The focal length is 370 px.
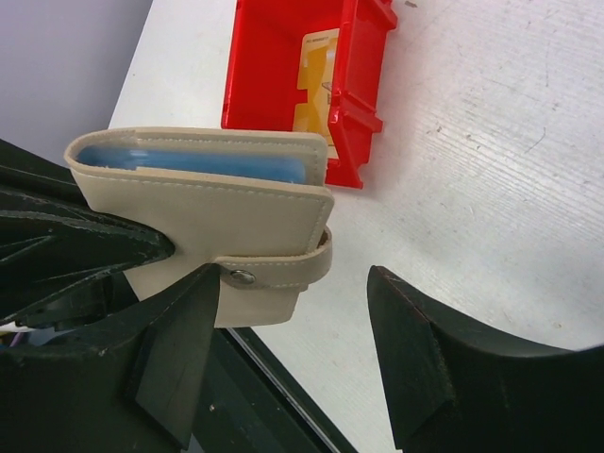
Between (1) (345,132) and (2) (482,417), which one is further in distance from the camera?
(1) (345,132)

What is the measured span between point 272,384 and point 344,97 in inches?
11.56

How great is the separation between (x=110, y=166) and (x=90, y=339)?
0.057 metres

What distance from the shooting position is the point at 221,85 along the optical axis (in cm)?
44.5

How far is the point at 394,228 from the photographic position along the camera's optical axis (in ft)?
1.029

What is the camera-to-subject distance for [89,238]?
125 millimetres

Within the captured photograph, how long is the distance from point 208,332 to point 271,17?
306mm

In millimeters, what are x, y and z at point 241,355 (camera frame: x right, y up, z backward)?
(-66, -145, -414)

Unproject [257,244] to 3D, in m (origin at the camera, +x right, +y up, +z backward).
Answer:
(-0.015, -0.007, -0.133)

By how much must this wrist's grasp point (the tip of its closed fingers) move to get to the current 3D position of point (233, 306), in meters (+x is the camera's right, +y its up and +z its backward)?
(-0.027, -0.018, -0.019)

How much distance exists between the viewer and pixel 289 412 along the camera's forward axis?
374 millimetres

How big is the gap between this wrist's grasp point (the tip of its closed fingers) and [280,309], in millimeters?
32

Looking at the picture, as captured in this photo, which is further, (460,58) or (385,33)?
(385,33)

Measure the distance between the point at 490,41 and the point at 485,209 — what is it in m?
0.126

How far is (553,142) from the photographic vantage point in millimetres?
250

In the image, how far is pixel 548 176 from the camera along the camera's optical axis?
25.1 centimetres

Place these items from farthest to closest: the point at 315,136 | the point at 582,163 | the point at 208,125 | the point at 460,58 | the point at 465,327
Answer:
1. the point at 208,125
2. the point at 460,58
3. the point at 582,163
4. the point at 315,136
5. the point at 465,327

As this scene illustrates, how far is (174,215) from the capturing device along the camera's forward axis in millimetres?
122

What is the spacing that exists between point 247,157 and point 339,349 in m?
0.272

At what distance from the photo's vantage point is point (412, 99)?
1.010 ft

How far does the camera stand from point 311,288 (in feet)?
1.183

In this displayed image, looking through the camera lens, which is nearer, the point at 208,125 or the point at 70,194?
the point at 70,194

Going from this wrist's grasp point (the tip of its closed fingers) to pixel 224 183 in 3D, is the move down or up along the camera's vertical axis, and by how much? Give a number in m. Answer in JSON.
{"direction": "up", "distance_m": 0.031}

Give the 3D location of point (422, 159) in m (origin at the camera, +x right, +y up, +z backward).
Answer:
(0.100, 0.054, -0.302)

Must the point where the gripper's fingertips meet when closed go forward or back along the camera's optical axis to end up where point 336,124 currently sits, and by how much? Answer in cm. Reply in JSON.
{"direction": "forward", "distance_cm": 11.2}

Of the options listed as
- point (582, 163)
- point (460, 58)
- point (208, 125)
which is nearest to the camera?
point (582, 163)

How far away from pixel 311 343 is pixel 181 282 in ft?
0.862
